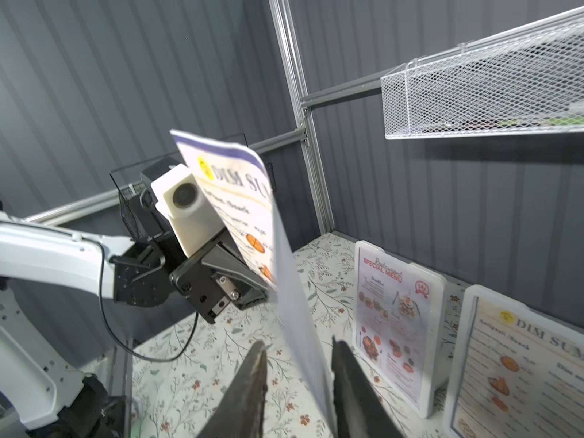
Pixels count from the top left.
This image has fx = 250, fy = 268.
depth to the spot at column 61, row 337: 64 centimetres
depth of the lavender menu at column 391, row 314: 39 centimetres
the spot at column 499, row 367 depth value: 27 centimetres
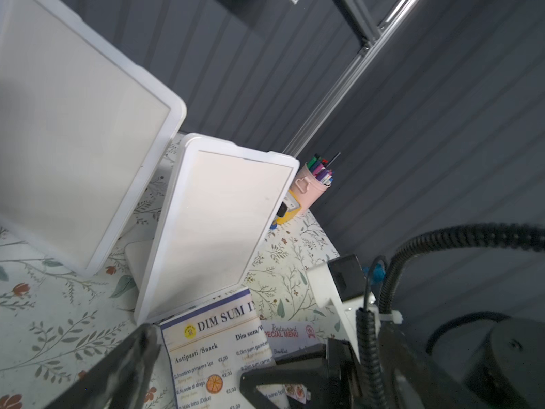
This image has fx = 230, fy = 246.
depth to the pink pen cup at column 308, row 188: 63 centimetres
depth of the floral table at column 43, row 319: 21 centimetres
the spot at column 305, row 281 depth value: 50 centimetres
